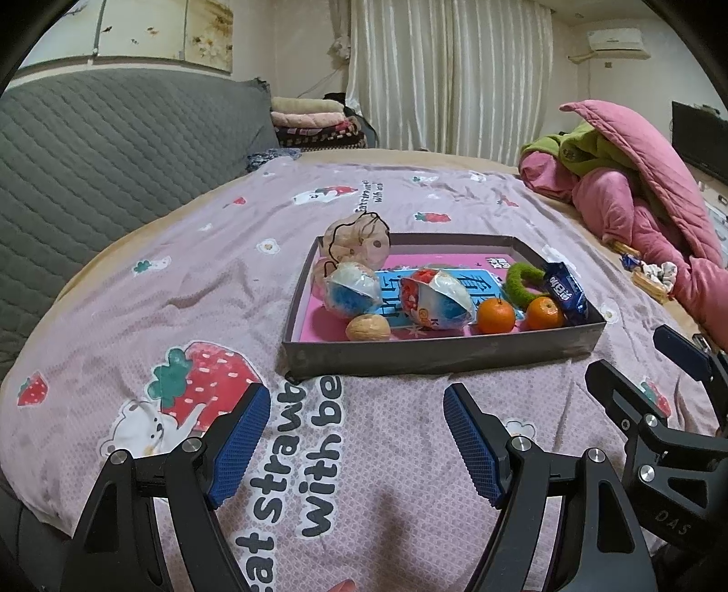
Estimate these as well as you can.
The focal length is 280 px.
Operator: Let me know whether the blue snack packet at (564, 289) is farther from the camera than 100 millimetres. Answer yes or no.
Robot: yes
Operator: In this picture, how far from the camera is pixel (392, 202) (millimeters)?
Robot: about 586 millimetres
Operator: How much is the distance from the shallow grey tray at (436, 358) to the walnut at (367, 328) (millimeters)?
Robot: about 58 millimetres
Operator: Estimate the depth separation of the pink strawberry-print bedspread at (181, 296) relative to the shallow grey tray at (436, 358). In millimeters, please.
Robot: about 93 millimetres
